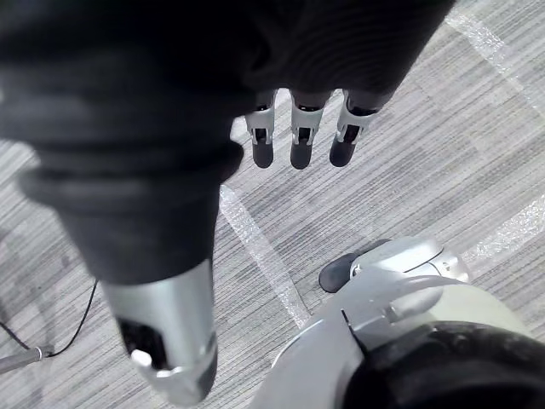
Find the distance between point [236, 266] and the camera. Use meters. 0.634 meters.
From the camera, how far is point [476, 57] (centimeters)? 57.1 centimeters.
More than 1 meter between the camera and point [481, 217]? Nope.
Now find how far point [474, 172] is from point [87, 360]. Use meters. 1.058 meters.
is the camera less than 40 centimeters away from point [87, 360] Nope.
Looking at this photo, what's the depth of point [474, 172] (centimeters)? 55.3 centimeters.
